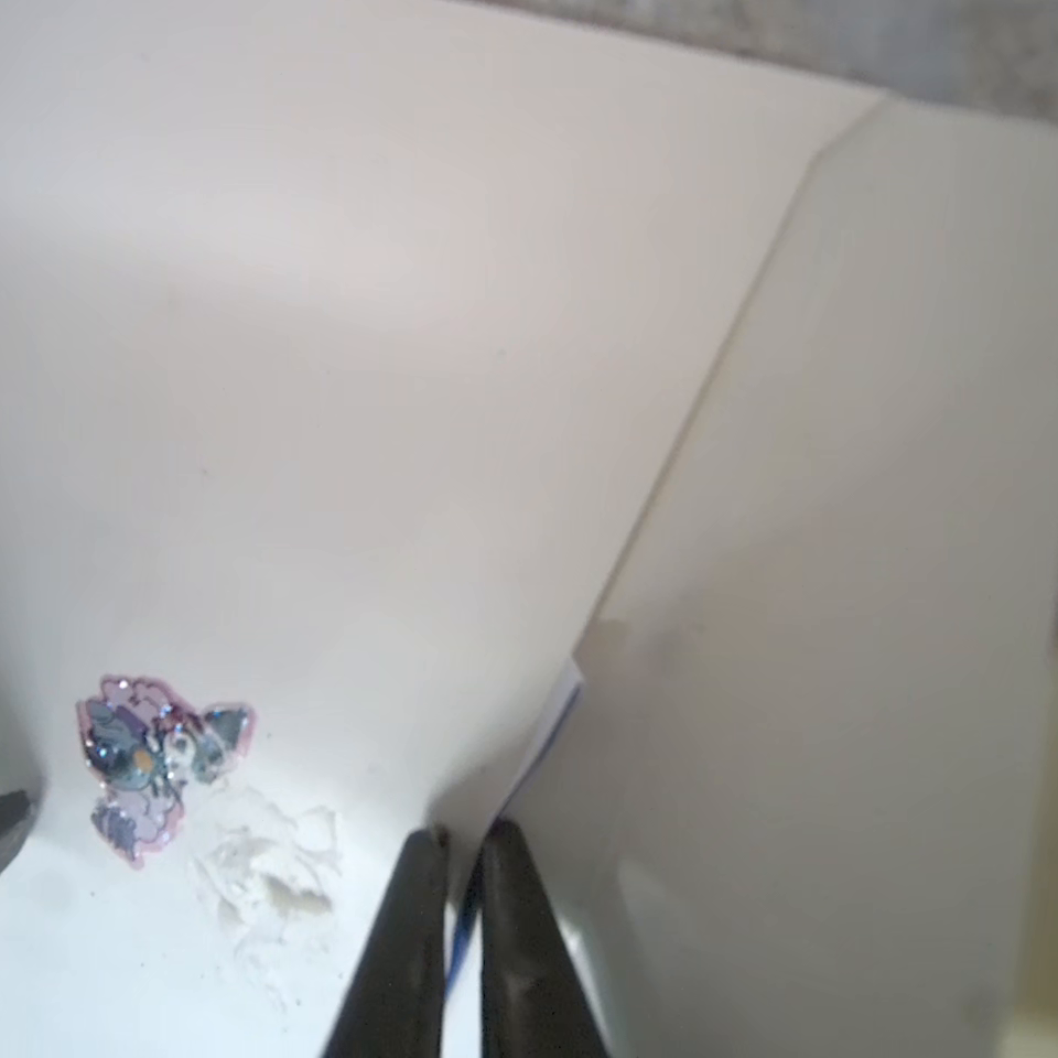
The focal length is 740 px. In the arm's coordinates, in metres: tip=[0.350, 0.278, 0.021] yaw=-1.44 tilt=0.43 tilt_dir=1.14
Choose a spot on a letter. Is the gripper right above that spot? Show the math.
Letter: at (565, 709)
Where the gripper would land: (445, 857)
Gap right in the picture ~ 0.014 m
Gap up in the picture ~ 0.024 m
Picture right, in the arm's axes = (cos(yaw), sin(yaw)) = (cos(-1.44), sin(-1.44)) = (0.130, -0.991)
Picture up, in the arm's axes = (-sin(yaw), cos(yaw)) = (0.991, 0.130)
Move = gap right * picture right + gap up * picture up = 0.014 * (0.130, -0.991) + 0.024 * (0.991, 0.130) = (0.026, -0.011) m
Target = tip + move = (0.350, 0.278) + (0.026, -0.011) = (0.376, 0.267) m
Distance to move = sqrt(0.026**2 + (-0.011)**2) = 0.028 m
Lined up (within 0.02 m)? 0.028 >= 0.02, so no
